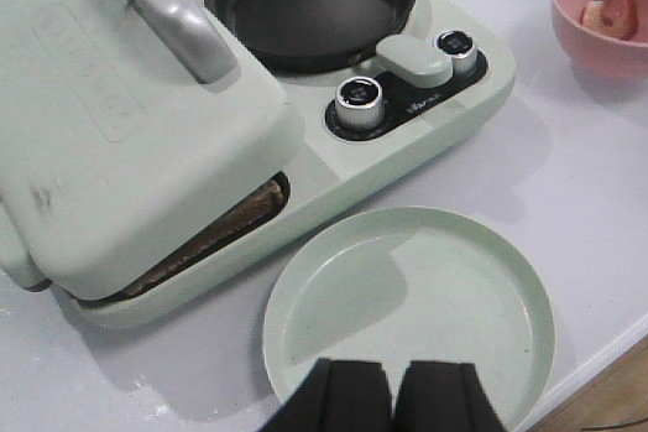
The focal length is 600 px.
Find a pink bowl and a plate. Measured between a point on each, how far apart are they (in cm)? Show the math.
Pink bowl: at (636, 58), depth ≈ 44.3 cm
Plate: at (393, 287), depth ≈ 41.1 cm
Difference in the image plane ≈ 24.1 cm
Depth difference = 44.3 - 41.1 = 3.2 cm
Straight-line distance = √(difference in the image plane² + depth difference²) = √(24.1² + 3.2²) = 24.3 cm
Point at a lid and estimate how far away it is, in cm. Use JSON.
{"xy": [125, 151], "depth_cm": 33.2}
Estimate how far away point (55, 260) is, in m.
0.31
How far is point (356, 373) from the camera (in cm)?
10.9
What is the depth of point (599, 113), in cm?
50.3
